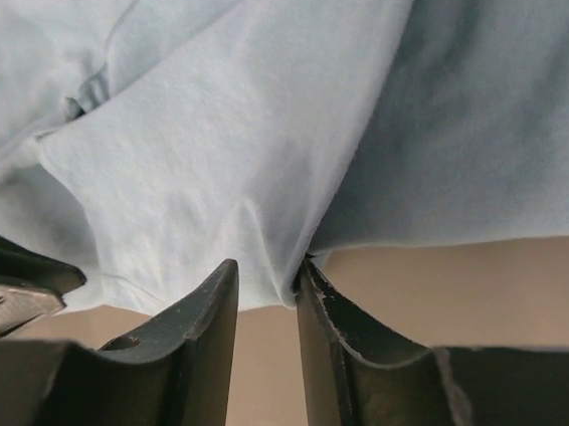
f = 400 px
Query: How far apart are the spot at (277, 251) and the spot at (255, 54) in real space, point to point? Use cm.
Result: roughly 8.0 cm
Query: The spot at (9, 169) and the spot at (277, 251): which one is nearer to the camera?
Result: The closer one is the spot at (277, 251).
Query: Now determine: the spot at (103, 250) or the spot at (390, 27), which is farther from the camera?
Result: The spot at (103, 250) is more distant.
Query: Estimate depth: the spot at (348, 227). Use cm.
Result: The camera is 16.2 cm from the spot at (348, 227).
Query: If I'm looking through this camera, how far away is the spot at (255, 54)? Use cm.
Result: The camera is 15.3 cm from the spot at (255, 54).
